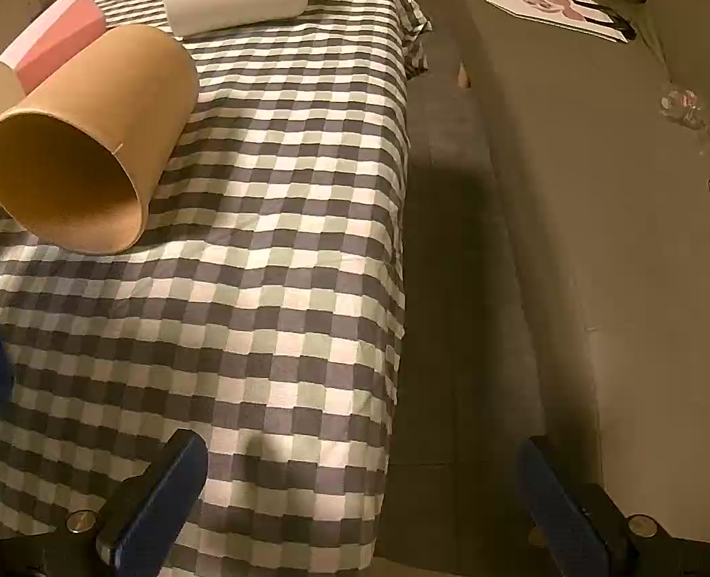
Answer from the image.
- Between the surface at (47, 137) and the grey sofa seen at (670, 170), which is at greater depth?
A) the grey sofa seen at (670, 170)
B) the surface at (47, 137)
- A
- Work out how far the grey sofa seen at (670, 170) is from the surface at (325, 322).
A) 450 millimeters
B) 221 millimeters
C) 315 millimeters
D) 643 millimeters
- D
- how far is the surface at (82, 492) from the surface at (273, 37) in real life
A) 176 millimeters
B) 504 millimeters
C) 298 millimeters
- C
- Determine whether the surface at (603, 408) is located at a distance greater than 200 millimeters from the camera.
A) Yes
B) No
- A
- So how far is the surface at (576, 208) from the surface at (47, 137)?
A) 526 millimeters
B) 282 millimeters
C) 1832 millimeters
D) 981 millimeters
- A
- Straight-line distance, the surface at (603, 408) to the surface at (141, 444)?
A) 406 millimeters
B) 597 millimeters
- A
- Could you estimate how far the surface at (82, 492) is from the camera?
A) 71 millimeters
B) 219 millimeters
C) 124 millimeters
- C
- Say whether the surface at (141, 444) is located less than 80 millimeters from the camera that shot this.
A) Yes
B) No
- B
